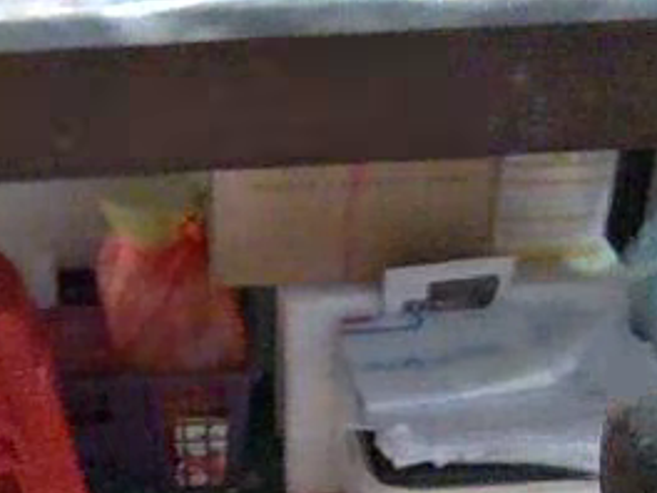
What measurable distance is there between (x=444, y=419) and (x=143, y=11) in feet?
1.830

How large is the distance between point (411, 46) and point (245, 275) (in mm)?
579

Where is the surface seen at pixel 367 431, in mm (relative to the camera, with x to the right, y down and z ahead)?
(35, 171, 938)

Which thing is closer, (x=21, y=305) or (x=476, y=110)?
(x=476, y=110)

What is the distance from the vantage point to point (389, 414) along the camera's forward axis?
3.034 feet

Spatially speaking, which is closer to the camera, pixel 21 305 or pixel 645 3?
pixel 645 3

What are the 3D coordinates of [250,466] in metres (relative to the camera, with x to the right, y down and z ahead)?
(-0.093, 0.260, 1.186)

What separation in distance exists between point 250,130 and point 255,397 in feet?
2.248

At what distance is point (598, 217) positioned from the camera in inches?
44.62

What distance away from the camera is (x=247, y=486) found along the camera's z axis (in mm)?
1178

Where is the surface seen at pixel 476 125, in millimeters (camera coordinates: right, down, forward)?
(76, -62, 552)

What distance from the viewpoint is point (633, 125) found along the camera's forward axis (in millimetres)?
562

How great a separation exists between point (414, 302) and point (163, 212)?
279mm

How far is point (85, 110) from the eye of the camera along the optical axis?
0.519m

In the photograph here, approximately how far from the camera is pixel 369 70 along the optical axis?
1.733 feet

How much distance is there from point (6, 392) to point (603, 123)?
0.435m

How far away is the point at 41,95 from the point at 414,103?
191 millimetres

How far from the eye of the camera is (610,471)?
0.342ft

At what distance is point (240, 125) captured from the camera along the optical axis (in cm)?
53.3

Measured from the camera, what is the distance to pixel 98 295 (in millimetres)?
1214
